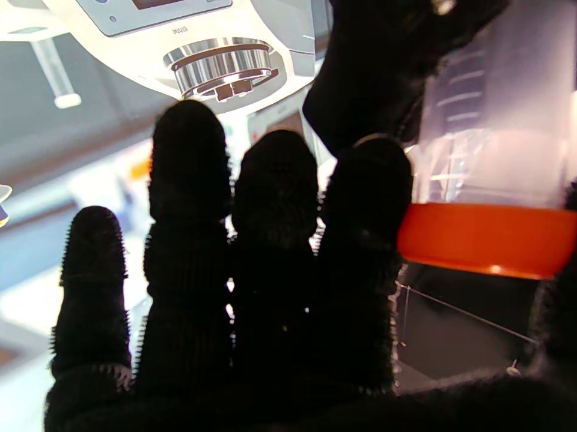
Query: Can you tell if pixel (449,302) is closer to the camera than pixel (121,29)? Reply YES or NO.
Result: NO.
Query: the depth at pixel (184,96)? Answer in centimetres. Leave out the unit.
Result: 63.6
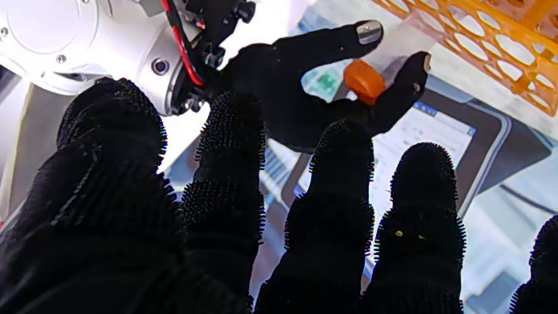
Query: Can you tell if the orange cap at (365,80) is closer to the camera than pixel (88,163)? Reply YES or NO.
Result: NO.
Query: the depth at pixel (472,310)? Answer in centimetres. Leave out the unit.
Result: 60.6
